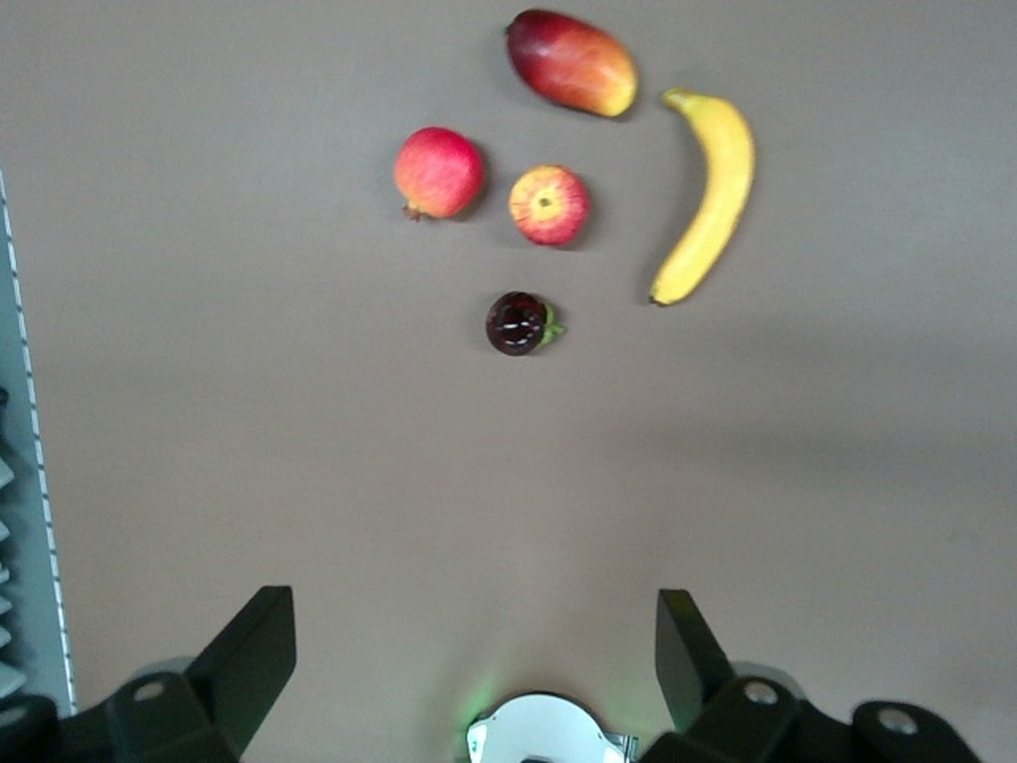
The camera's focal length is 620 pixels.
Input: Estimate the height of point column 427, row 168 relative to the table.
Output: It's 2.7 in up.
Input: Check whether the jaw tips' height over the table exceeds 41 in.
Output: no
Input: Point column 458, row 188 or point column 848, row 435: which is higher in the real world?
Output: Point column 458, row 188 is higher.
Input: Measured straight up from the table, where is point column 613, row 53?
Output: It's 1.8 in up.
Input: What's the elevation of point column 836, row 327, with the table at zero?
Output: Its height is 0.0 in.
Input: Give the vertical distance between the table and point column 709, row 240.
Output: Its height is 1.4 in.
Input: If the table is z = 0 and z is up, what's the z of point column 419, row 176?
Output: It's 2.6 in up.
